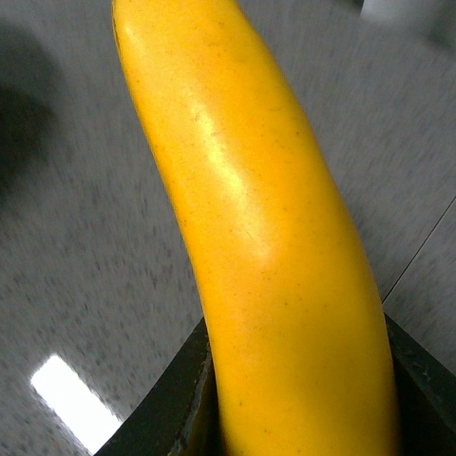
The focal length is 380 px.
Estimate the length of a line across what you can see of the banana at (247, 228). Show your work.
Physical span ≈ 3.3 cm
Edge pixels: (186, 245), (344, 203)
Span in the image = √((344 − 186)² + (245 − 203)²) = 163 px
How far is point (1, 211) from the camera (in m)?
0.253
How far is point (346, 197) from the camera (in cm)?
24.5
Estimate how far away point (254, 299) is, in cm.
6.7
